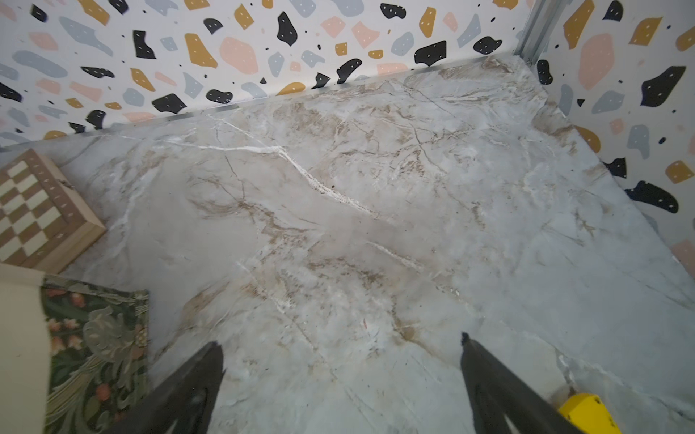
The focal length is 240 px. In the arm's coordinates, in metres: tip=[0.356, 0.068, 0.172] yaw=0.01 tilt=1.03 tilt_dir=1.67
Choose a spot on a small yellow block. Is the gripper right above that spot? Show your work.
Small yellow block: pixel (586, 413)
Where the gripper would land: (368, 368)
Offset right in the image ≈ 0.159 m
Offset up in the image ≈ -0.026 m
Image right, in the arm's axes = (cos(yaw), sin(yaw)) = (cos(0.01), sin(0.01)) = (1.000, 0.010)
Image up, in the arm's axes = (-sin(yaw), cos(yaw)) = (-0.010, 1.000)
Move = offset right × image right + offset up × image up = 0.159 × (1.000, 0.010) + (-0.026) × (-0.010, 1.000) = (0.159, -0.024) m
Target = tip + move = (0.356, 0.068) + (0.159, -0.024) = (0.515, 0.044) m
Distance to move = √(0.159² + (-0.024)²) = 0.161 m
Lined up (within 0.02 m)? 0.161 ≥ 0.02, so no
